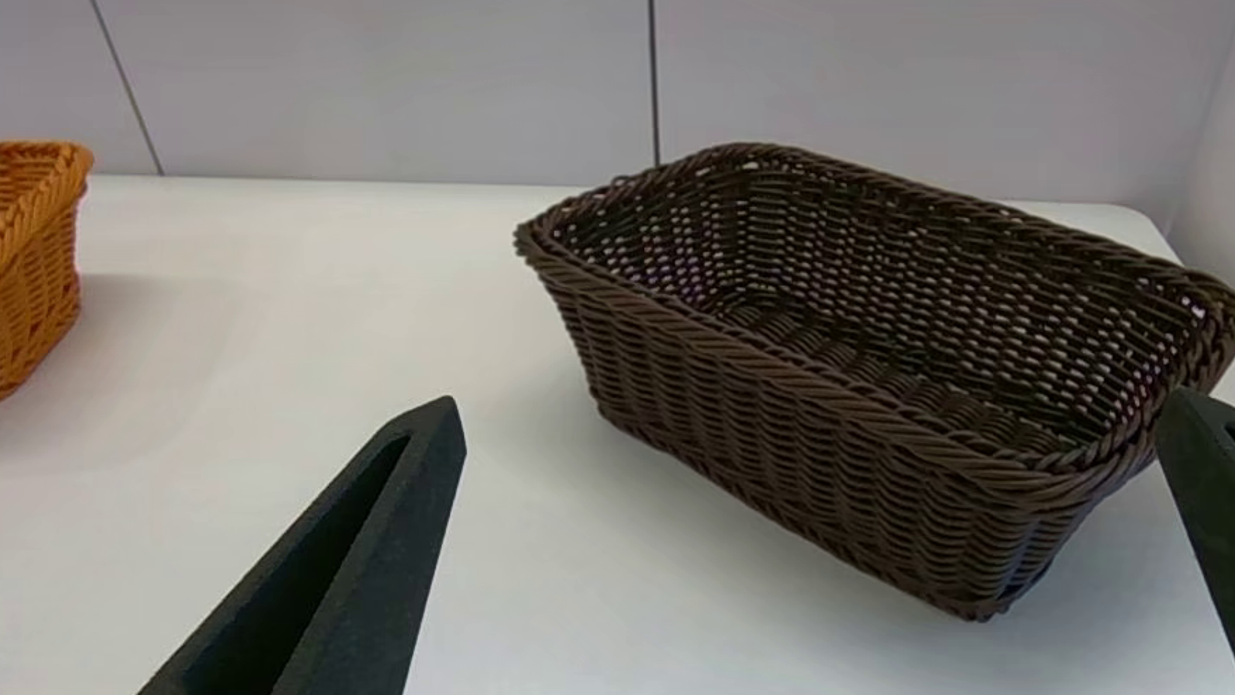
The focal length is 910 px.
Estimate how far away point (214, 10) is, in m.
0.620
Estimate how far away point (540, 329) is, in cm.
52.2
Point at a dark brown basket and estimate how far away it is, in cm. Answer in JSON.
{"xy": [900, 353], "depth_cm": 48.6}
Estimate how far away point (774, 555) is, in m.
0.377
